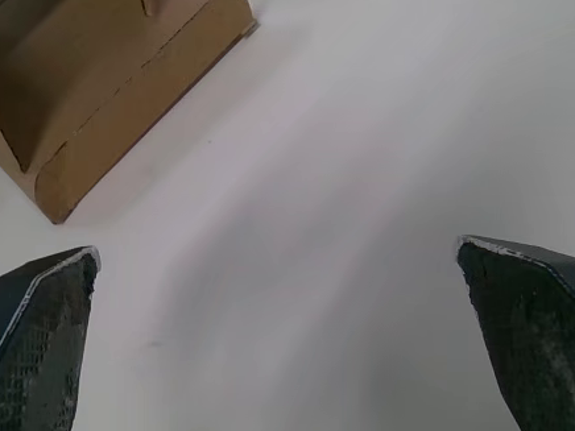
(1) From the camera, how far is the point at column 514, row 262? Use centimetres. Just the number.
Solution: 8.7
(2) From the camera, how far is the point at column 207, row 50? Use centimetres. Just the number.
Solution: 18.3
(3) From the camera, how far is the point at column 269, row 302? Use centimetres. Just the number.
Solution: 14.1
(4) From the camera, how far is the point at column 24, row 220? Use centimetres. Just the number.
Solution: 17.0
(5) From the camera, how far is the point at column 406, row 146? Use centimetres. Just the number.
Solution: 15.7
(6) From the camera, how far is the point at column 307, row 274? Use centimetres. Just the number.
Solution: 14.3
